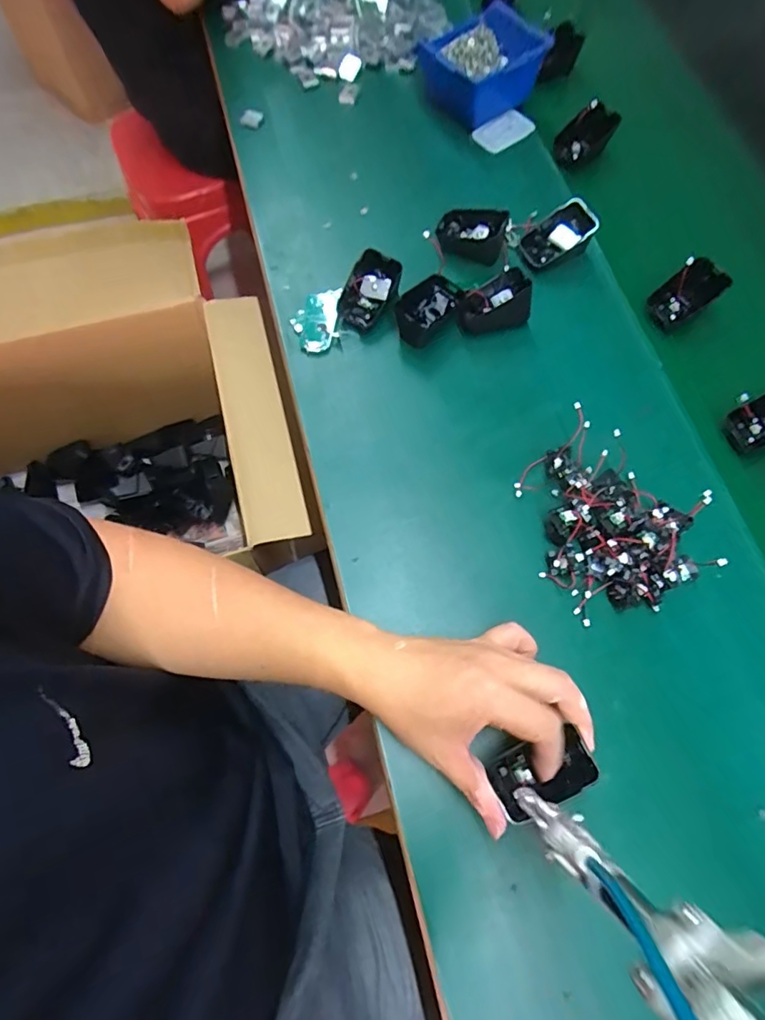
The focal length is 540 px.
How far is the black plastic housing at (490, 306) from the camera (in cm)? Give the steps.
Opposite edges: (457, 301), (531, 301)
Real span ≈ 7.2 cm
Apparent span = 531 - 457 = 74 px
Distance = focal length × real span / apparent span = 540 × 7.2 / 74 = 52.5 cm
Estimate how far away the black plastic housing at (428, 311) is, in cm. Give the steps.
Opposite edges: (400, 339), (456, 285)
Real span ≈ 7.6 cm
Apparent span = √((456 - 400)² + (339 - 285)²) = 78 px
Distance = focal length × real span / apparent span = 540 × 7.6 / 78 = 52.6 cm
